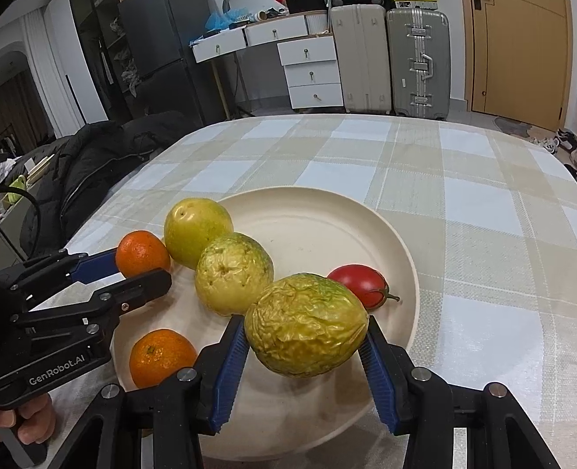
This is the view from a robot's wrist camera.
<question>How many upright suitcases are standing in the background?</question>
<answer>There are two upright suitcases in the background.</answer>
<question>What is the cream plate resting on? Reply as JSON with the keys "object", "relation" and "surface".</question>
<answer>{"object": "cream plate", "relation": "on", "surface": "table with a checked covering"}</answer>
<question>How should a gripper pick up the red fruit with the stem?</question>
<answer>Gently, around its sides, without squeezing hard.</answer>
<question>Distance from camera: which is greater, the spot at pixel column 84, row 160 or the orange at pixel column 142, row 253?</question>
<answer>The spot at pixel column 84, row 160</answer>
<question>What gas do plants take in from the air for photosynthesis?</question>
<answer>Carbon dioxide</answer>
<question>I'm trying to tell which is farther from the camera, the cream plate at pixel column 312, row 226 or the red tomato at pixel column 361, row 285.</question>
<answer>The cream plate</answer>
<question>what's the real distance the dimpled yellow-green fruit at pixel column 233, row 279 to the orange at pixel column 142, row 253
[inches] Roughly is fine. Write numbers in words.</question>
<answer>Three inches</answer>
